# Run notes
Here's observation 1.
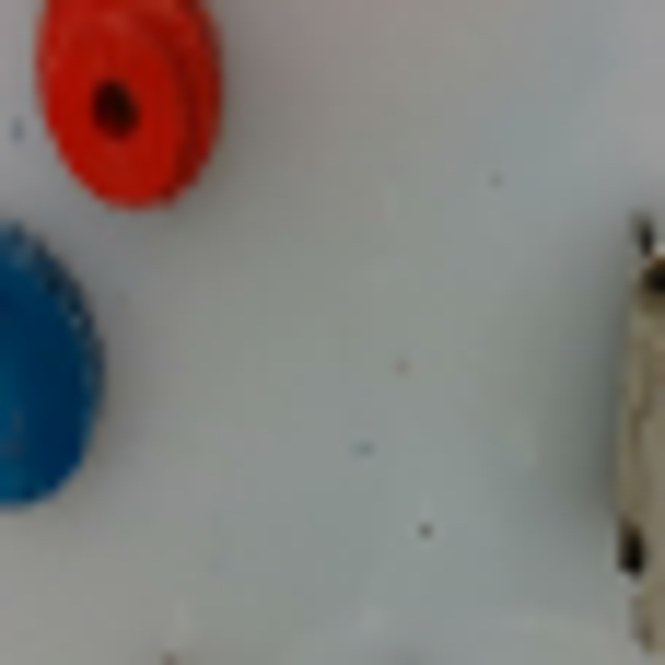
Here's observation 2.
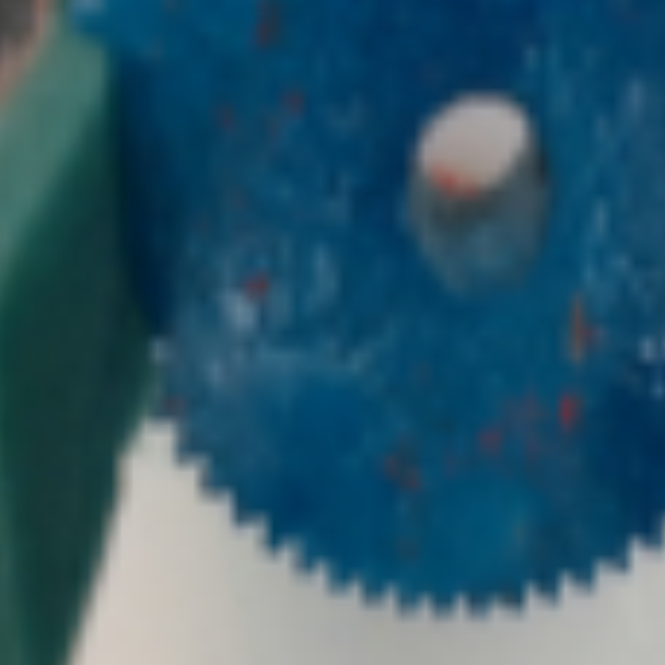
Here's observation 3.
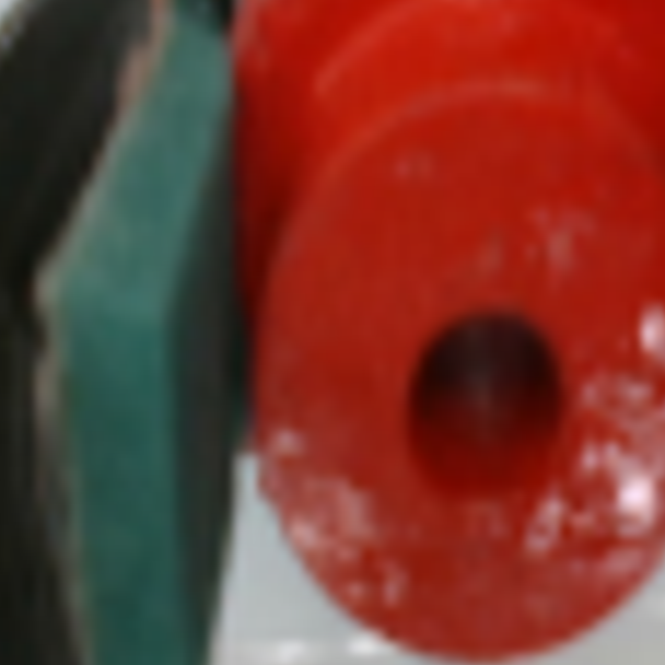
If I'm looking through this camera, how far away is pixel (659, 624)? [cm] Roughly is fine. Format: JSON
{"estimate_cm": 32}
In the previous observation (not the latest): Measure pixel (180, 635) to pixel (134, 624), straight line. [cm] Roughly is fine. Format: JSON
{"estimate_cm": 2}
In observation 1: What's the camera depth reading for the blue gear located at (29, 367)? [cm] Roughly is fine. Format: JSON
{"estimate_cm": 30}
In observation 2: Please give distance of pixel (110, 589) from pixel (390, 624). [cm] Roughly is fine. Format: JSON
{"estimate_cm": 10}
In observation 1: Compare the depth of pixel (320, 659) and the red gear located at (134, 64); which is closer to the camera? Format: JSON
{"estimate": "red gear located at (134, 64)"}
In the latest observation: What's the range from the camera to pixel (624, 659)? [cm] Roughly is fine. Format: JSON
{"estimate_cm": 32}
